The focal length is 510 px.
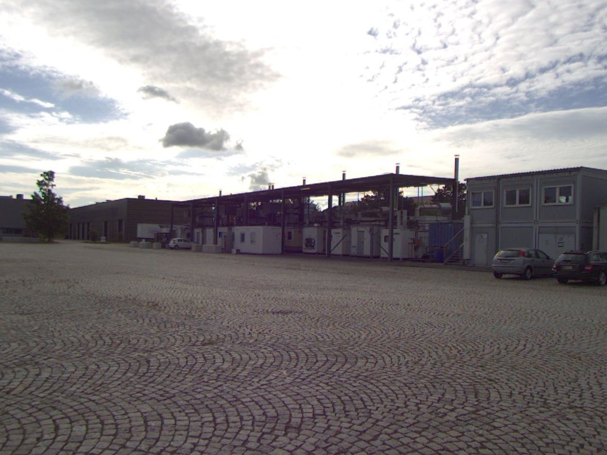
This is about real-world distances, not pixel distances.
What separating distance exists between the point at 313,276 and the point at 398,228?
994 inches

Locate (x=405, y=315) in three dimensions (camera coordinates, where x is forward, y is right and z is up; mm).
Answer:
(9444, 1863, -1567)

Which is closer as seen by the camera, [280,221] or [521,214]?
[521,214]

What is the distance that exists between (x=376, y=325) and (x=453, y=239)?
108ft

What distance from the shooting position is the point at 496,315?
976 cm

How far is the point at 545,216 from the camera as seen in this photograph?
3126 cm

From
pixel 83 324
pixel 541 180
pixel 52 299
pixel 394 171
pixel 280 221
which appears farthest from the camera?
pixel 280 221

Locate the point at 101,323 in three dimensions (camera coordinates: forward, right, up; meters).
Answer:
(7.60, -3.13, -1.43)

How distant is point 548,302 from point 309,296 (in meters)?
5.64

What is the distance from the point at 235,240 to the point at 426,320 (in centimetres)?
4885

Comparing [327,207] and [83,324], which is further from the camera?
[327,207]

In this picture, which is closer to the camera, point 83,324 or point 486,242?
point 83,324

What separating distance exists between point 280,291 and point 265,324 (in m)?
5.23

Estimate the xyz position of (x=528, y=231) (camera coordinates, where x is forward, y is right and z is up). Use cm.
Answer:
(3202, 1364, -23)

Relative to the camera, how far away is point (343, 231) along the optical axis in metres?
50.2

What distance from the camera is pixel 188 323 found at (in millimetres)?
8046

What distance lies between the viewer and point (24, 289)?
1215 centimetres

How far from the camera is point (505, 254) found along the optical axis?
25373 millimetres

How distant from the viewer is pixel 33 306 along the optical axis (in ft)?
30.6

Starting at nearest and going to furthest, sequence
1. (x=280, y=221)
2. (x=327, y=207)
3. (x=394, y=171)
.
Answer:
(x=394, y=171), (x=327, y=207), (x=280, y=221)

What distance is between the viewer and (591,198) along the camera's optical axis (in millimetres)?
31238

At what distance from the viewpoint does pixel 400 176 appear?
4316 centimetres

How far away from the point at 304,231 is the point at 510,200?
25011 mm
